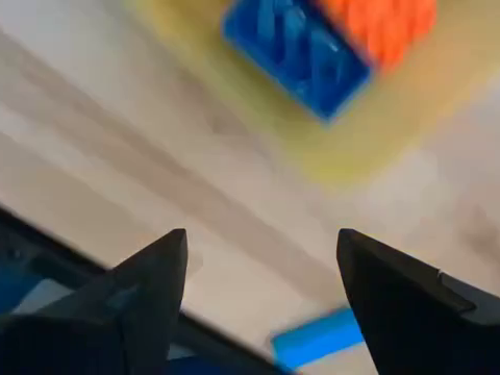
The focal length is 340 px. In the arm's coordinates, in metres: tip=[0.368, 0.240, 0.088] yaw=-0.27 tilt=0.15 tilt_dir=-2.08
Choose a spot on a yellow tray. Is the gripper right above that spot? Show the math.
Yellow tray: pixel (484, 29)
Where the gripper would land: (264, 143)
Error right in the image ≈ 0.102 m
Error up in the image ≈ 0.057 m
Image right, in the arm's axes = (cos(yaw), sin(yaw)) = (cos(-0.27), sin(-0.27)) = (0.964, -0.267)
Image up, in the arm's axes = (-sin(yaw), cos(yaw)) = (0.267, 0.964)
Move = error right × image right + error up × image up = 0.102 × (0.964, -0.267) + 0.057 × (0.267, 0.964) = (0.114, 0.028) m
New position = tip + move = (0.368, 0.240) + (0.114, 0.028) = (0.482, 0.268) m
Distance to move = √(0.114² + 0.028²) = 0.117 m
Lined up (within 0.02 m)? 0.117 ≥ 0.02, so no
